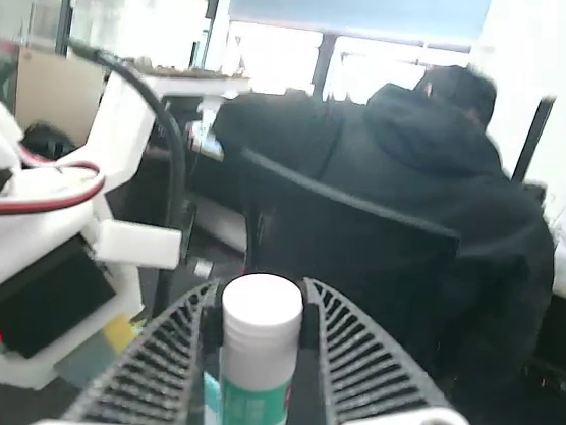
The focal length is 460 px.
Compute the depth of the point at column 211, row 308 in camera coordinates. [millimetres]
About 114 mm from the camera.
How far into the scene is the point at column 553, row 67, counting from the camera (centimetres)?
The point at column 553, row 67 sits about 197.4 cm away.
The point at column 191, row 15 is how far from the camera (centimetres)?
About 308.4 cm from the camera.
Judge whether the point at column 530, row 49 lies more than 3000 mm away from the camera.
no
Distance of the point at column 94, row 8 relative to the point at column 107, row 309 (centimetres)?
They're about 328.0 cm apart.
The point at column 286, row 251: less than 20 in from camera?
no
